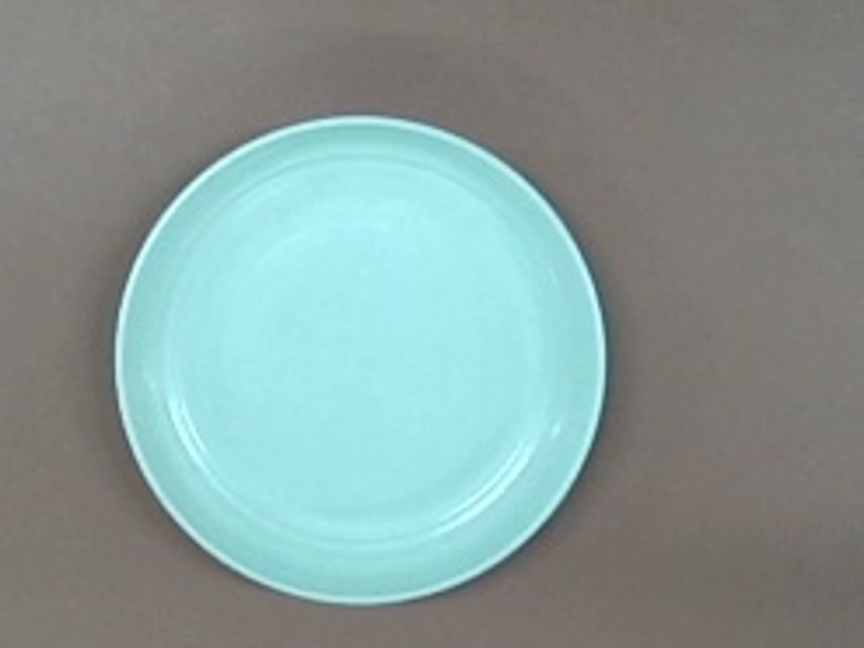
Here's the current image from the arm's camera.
* **true width of the green plate:** 199 millimetres.
* **the green plate depth value:** 570 millimetres.
